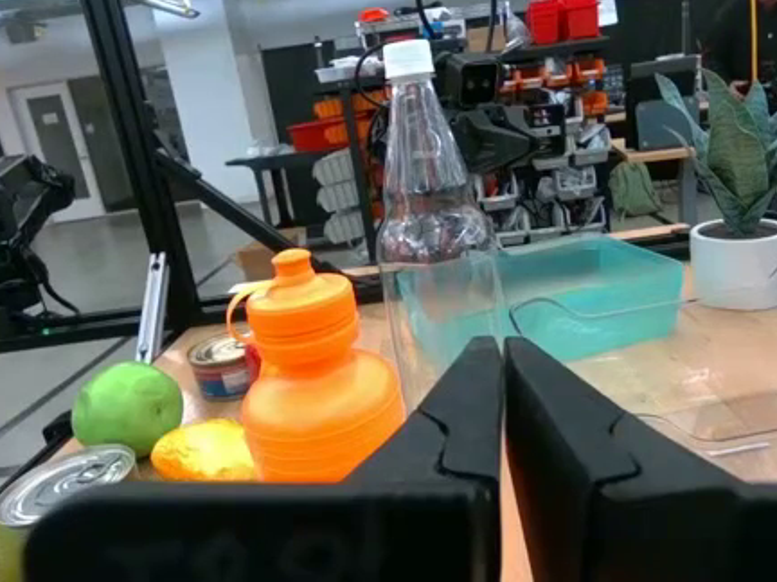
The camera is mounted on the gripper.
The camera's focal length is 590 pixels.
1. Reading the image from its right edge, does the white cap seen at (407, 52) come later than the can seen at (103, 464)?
no
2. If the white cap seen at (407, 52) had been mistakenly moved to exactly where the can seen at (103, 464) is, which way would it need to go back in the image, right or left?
right
